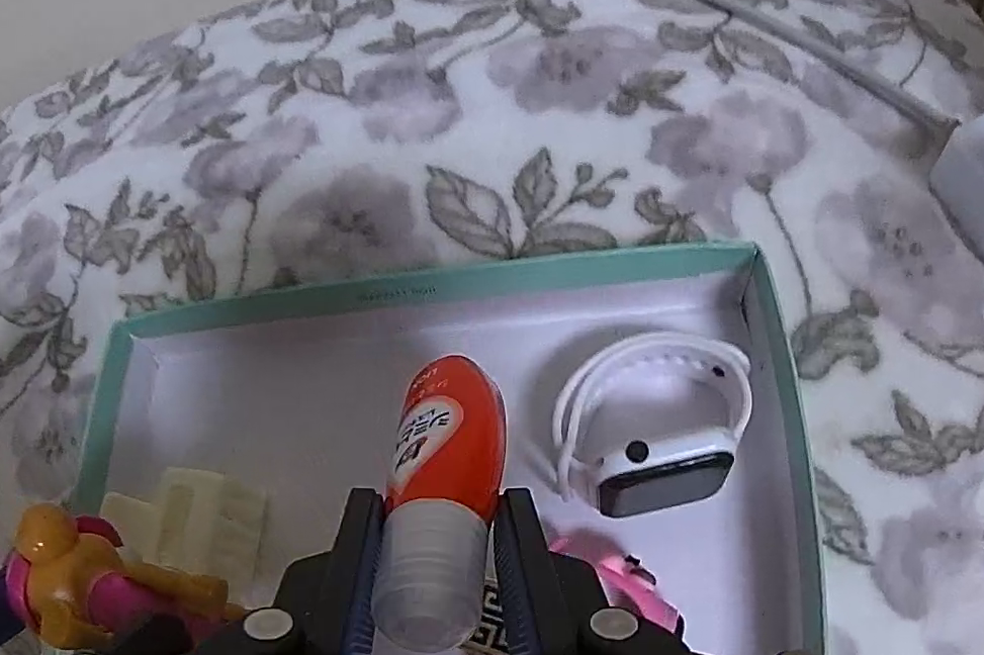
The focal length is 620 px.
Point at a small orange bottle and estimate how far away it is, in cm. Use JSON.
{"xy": [446, 477], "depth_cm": 11.3}
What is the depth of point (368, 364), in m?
0.213
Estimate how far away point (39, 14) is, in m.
0.356
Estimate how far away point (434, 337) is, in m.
0.210
